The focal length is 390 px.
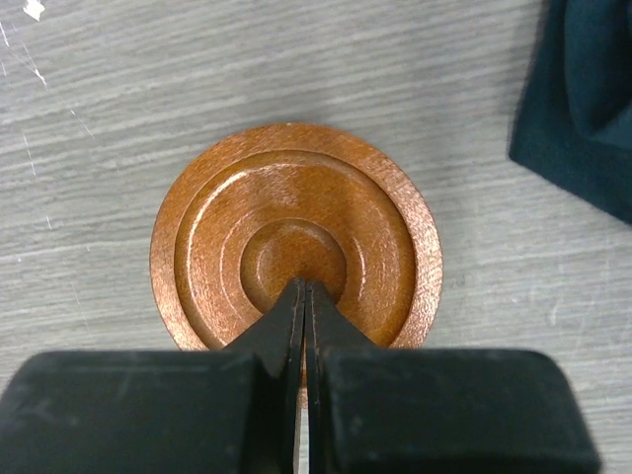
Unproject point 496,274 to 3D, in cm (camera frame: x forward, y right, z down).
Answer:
(14.7, 7.1, 1.2)

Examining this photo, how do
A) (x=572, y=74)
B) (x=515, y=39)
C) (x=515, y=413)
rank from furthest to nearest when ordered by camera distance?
(x=515, y=39) → (x=572, y=74) → (x=515, y=413)

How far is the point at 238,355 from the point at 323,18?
136mm

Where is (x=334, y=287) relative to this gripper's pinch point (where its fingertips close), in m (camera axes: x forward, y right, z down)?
(0.002, 0.011, 0.000)

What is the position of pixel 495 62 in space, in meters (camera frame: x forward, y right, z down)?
(0.134, 0.064, -0.062)

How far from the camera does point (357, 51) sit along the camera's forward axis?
13.8 cm

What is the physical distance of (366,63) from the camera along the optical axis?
0.455ft

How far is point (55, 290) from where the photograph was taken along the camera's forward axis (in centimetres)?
16.9

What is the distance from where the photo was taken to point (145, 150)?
0.504 ft

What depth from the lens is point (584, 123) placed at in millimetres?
102

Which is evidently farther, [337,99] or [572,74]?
[337,99]

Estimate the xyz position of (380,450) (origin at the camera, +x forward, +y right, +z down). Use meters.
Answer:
(0.029, 0.005, 0.016)

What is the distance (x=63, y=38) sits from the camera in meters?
0.149

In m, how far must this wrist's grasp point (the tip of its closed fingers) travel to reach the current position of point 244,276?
0.025

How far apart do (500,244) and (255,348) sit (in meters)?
0.107

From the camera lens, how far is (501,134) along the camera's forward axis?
0.138 metres

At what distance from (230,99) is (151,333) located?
0.104 m

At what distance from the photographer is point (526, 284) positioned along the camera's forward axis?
0.147 m

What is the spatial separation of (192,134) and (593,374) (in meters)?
0.183

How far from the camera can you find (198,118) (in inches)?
5.86

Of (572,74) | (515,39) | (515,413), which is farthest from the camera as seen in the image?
(515,39)

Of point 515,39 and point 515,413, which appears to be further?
point 515,39

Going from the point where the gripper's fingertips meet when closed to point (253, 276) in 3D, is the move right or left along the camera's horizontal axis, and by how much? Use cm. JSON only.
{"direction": "left", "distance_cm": 2.0}

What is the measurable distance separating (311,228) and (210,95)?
6.3 centimetres

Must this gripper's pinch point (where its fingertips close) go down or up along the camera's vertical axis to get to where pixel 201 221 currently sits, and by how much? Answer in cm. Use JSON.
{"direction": "up", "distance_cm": 2.5}

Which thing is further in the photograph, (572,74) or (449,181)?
(449,181)

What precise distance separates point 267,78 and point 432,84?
6.0 cm
